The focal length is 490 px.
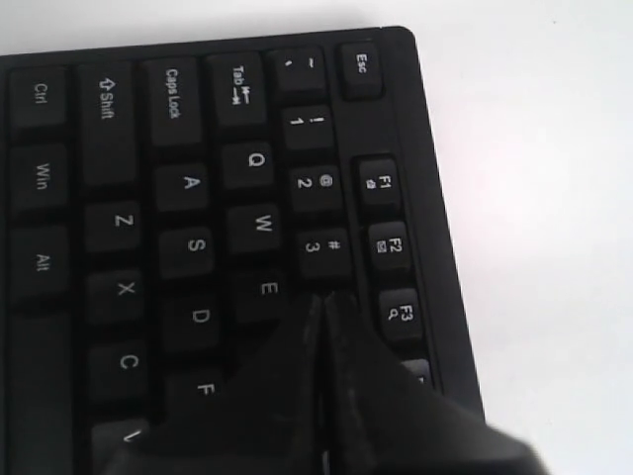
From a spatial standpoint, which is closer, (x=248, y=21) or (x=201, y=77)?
(x=201, y=77)

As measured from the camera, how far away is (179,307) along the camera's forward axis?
5.14 inches

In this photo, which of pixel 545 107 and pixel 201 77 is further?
pixel 545 107

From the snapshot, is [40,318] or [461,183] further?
[461,183]

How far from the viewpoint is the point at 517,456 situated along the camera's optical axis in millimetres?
51

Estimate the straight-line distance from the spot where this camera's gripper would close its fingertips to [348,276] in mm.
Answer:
25

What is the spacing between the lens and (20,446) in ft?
0.401

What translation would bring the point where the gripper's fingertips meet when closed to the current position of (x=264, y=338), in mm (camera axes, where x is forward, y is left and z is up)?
(11, 15, 1)

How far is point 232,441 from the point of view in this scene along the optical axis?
0.057m

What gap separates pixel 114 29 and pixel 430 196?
0.119 metres

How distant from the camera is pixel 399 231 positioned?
0.458 ft

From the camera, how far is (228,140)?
14.3 cm

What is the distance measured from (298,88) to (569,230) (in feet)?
0.339

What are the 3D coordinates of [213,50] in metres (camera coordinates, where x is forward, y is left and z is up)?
(0.149, 0.031, 0.051)

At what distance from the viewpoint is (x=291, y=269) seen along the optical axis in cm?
13.6

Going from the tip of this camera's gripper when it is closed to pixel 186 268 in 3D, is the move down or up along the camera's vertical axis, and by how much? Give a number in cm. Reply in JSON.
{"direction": "up", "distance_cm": 2.0}

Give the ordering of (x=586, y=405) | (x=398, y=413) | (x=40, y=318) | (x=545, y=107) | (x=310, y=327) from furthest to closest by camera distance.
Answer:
1. (x=545, y=107)
2. (x=586, y=405)
3. (x=40, y=318)
4. (x=310, y=327)
5. (x=398, y=413)

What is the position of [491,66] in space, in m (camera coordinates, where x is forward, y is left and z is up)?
(0.177, -0.063, 0.054)

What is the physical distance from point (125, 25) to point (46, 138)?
52mm

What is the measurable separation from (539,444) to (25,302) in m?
0.155

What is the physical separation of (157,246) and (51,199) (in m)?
0.032

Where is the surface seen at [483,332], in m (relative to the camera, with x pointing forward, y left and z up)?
(0.156, -0.053, -0.037)

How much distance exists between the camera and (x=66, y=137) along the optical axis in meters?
0.139

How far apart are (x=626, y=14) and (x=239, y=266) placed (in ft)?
0.577

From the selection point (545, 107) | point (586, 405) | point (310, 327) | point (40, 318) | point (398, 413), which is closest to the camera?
point (398, 413)

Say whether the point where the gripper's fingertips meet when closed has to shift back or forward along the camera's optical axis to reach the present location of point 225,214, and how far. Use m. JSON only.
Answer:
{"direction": "forward", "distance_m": 0.018}

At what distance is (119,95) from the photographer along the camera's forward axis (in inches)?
5.58
